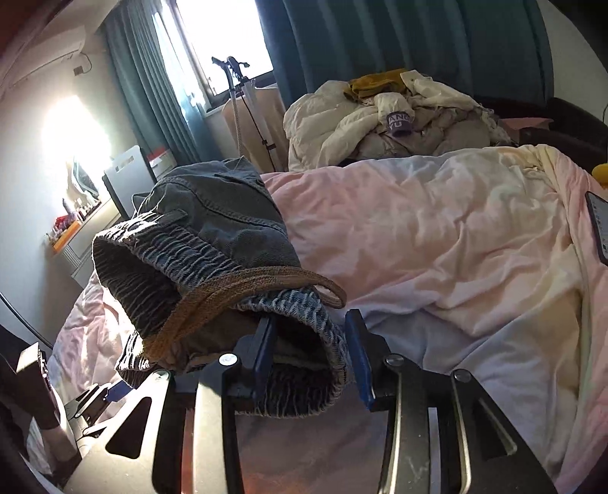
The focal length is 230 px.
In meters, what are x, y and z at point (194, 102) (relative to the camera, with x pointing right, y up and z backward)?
(-0.807, 1.082, -1.235)

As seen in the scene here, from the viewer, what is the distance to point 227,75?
894mm

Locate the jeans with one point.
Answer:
(228, 213)

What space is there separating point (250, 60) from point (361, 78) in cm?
88.7

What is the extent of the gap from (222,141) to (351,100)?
1015 millimetres

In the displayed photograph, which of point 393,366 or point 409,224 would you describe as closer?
point 393,366

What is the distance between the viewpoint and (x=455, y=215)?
0.259m

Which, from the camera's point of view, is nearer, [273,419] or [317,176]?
[273,419]

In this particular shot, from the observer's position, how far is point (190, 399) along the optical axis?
2.43 inches

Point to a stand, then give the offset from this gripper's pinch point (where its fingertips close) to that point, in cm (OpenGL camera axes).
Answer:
[243,95], offset (-36.0, 91.5, -89.3)

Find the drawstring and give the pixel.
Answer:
(247, 281)

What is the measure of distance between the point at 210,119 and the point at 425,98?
138.1cm

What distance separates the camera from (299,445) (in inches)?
5.76

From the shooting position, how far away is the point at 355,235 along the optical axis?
296 mm

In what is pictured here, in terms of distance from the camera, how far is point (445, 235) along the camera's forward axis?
24.6 centimetres

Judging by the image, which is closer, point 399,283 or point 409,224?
point 399,283

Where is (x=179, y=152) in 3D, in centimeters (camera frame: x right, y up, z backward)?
(-98.0, 78.6, -144.6)

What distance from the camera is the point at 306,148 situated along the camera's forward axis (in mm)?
837

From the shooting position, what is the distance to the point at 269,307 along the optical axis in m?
0.106

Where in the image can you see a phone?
(599, 228)

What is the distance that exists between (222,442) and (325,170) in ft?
1.441
